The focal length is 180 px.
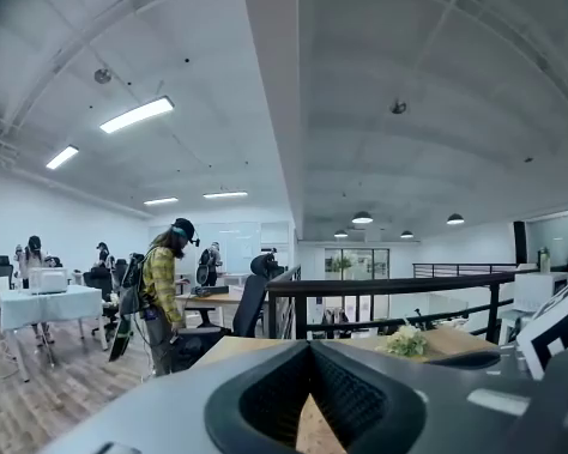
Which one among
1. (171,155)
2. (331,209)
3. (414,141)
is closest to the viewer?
(414,141)

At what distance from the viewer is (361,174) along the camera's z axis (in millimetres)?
4899

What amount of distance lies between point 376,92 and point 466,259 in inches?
253.60

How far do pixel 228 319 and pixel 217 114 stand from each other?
4.005m

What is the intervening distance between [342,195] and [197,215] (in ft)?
17.126

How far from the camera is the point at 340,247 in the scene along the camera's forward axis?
7106 millimetres

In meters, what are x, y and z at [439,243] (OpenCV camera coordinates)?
(6.454, 0.493, 5.905)

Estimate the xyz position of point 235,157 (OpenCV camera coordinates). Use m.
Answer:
(-1.272, -1.810, 4.681)

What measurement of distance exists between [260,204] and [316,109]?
12.304ft

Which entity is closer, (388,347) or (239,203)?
(388,347)

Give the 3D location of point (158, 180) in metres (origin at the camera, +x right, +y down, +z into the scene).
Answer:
(-4.129, -1.625, 5.564)

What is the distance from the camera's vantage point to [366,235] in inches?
274.34

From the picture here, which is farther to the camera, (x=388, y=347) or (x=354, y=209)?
(x=354, y=209)

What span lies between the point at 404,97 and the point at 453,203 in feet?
17.537

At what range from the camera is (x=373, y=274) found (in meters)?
6.620

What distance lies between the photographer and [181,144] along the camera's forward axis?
3.968 meters

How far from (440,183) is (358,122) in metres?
3.872

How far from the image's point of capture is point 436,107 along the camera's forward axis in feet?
7.320

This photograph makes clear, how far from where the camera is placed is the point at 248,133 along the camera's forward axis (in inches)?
149.66

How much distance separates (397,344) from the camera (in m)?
0.512

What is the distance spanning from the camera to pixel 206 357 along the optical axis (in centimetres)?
57.8

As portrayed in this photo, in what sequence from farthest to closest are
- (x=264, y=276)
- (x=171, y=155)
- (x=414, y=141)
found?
(x=171, y=155) → (x=414, y=141) → (x=264, y=276)

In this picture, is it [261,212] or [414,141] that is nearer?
[414,141]
